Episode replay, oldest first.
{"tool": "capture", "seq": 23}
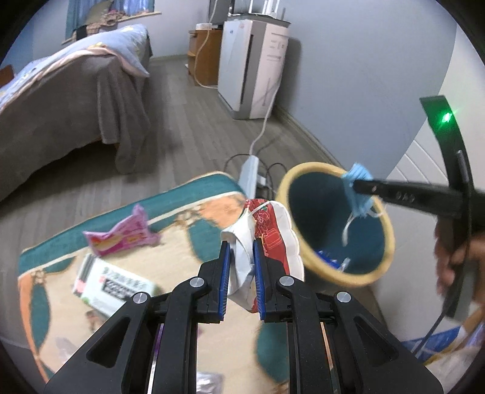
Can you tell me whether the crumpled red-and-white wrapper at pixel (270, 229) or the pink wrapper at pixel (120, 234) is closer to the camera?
The crumpled red-and-white wrapper.
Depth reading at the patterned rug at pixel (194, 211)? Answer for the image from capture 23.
28 centimetres.
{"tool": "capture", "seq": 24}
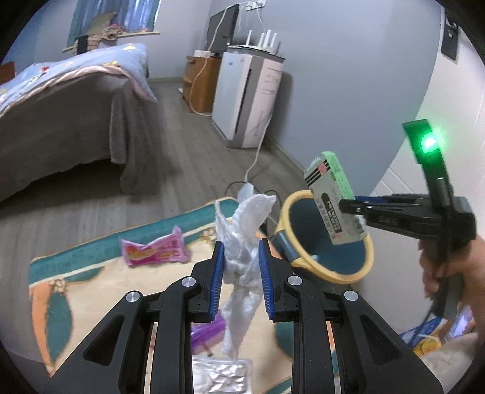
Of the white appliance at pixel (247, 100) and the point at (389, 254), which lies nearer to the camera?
The point at (389, 254).
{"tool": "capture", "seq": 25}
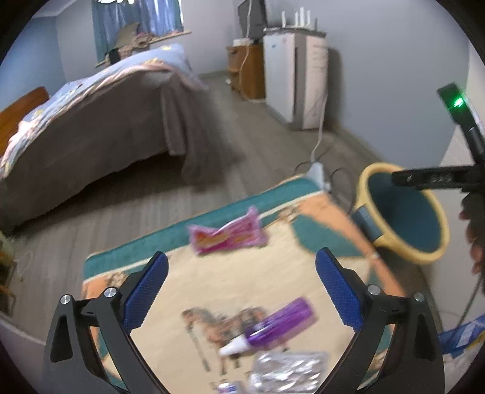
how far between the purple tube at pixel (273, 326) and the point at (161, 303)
16 centimetres.
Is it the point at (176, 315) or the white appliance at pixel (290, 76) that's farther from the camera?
The white appliance at pixel (290, 76).
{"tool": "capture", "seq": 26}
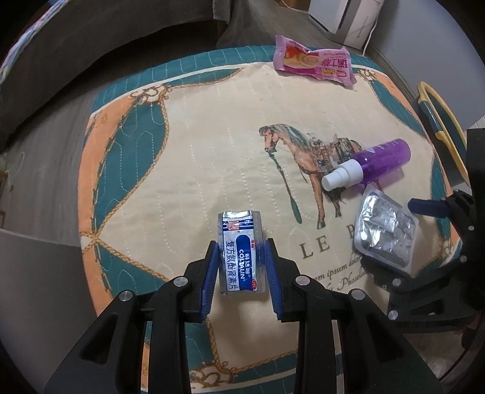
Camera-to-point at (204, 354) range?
11 centimetres.
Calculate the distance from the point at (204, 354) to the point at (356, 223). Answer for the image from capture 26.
17 centimetres.
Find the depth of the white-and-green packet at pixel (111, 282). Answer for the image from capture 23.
18 centimetres.
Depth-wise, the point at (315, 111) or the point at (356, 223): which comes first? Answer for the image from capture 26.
The point at (356, 223).
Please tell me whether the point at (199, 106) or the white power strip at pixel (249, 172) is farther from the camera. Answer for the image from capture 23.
The point at (199, 106).
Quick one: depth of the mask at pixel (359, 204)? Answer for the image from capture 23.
21 centimetres.
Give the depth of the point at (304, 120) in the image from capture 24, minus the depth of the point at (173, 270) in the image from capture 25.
62 centimetres.
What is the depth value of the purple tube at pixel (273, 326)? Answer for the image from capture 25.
18 centimetres.
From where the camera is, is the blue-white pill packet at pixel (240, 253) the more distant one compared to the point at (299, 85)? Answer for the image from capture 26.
Nope.
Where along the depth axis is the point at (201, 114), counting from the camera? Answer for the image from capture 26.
17 centimetres.
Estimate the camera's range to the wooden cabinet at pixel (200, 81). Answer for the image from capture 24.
126 centimetres.
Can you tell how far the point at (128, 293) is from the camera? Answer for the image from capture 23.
18 centimetres.
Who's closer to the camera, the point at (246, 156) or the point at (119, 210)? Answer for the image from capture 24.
The point at (119, 210).
